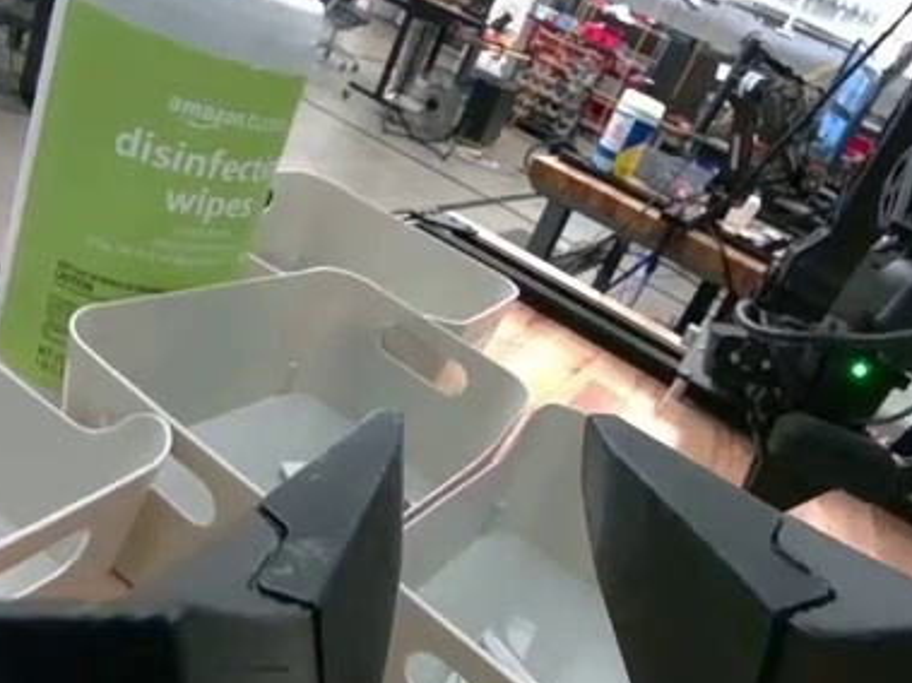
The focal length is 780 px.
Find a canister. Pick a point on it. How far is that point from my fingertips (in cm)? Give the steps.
Where the fingertips would meet: pixel (501, 462), depth ≈ 11.0 cm
Canister: pixel (147, 140), depth ≈ 30.5 cm
Forward = object depth - fingertip depth = 30.5 - 11.0 = 19.5 cm
Right of the fingertips ≈ -12.0 cm
Down from the fingertips ≈ -9.2 cm
Distance = √(forward² + right² + down²) = √(19.5² + (-12.0)² + (-9.2)²) = 24.7 cm
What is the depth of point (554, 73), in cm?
489.5
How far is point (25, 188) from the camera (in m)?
0.329
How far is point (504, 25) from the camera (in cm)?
492.5
